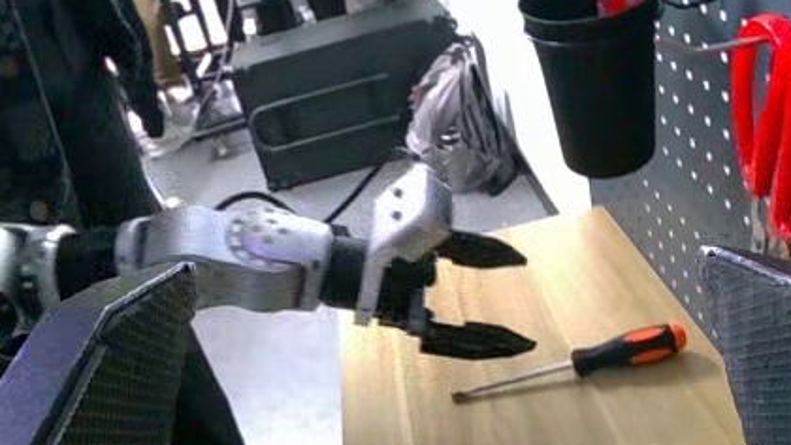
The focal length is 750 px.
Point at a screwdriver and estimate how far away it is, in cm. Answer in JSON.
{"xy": [658, 344], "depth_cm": 54.6}
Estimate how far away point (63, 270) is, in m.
0.47
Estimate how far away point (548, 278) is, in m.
0.68
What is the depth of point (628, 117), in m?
0.44
